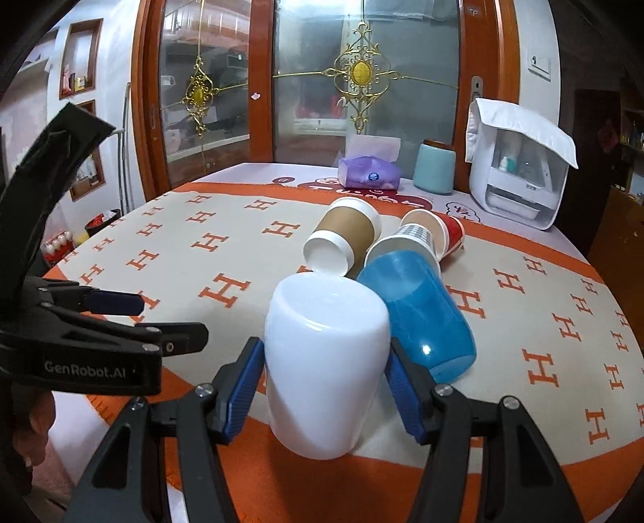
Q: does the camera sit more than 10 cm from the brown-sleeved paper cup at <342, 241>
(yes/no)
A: yes
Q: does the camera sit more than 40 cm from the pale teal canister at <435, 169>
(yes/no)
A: yes
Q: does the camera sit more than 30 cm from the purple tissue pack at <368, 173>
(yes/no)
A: yes
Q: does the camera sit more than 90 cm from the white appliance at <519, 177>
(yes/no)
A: no
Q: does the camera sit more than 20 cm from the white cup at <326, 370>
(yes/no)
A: no
